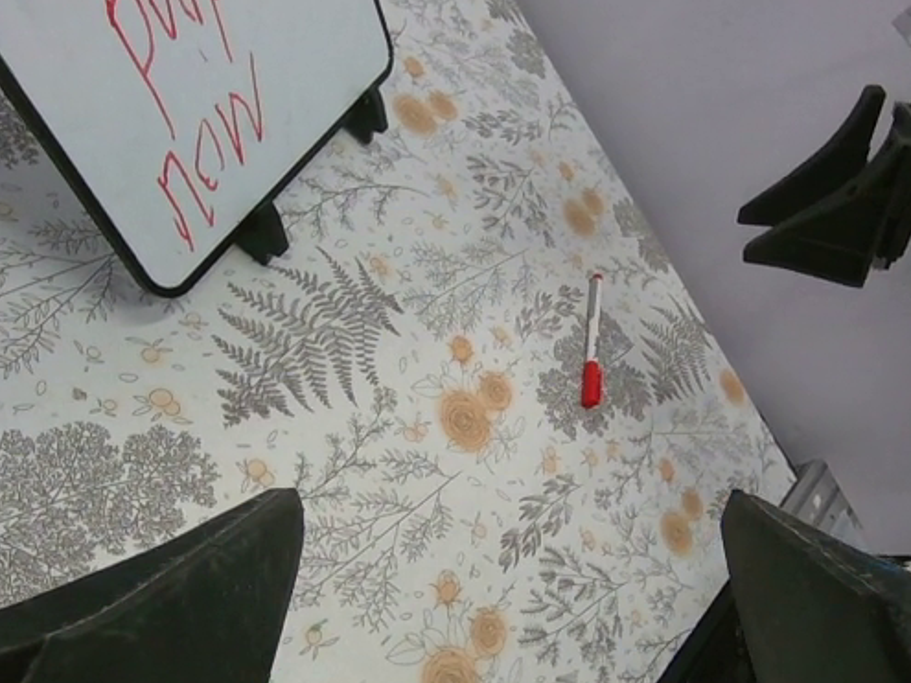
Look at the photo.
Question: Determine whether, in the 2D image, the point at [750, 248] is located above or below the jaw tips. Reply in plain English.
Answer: In the 2D image, the point at [750, 248] is above the jaw tips.

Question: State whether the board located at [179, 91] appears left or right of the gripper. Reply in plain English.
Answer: left

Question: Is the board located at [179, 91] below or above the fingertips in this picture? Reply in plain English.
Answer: In the picture, the board located at [179, 91] is above the fingertips.

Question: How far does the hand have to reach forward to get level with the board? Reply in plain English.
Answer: Around 275 millimetres forward.

